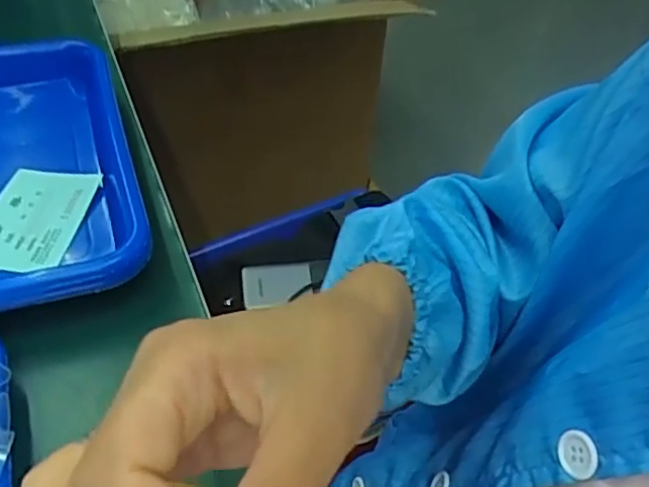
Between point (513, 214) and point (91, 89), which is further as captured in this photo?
point (91, 89)

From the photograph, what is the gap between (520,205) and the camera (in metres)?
0.339

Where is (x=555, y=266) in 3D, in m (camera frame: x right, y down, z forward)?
(0.113, 0.011, 0.313)

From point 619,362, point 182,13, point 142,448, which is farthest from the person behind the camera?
point 182,13

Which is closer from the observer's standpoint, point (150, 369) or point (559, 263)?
point (150, 369)

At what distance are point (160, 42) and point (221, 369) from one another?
0.766 metres

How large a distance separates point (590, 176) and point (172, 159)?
1.097 metres

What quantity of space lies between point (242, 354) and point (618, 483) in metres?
0.169

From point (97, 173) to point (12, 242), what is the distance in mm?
68

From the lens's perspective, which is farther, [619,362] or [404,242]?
[404,242]

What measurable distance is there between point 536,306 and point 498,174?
0.254 ft

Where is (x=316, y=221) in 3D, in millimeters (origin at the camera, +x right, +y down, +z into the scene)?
(-10, -26, 789)

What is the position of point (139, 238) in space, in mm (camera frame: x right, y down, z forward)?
(-106, -3, 375)

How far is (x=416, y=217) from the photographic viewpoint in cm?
31.1

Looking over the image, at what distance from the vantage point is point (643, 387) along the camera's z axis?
246mm

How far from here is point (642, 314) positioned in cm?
24.9

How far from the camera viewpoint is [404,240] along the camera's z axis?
293 millimetres

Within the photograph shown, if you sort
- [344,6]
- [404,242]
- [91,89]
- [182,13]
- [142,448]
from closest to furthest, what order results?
[142,448]
[404,242]
[91,89]
[344,6]
[182,13]

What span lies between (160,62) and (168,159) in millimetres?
375

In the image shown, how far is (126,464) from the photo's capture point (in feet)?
0.507

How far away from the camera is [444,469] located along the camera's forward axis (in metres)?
0.389

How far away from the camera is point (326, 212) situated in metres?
0.789

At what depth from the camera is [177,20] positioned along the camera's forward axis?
1216 millimetres
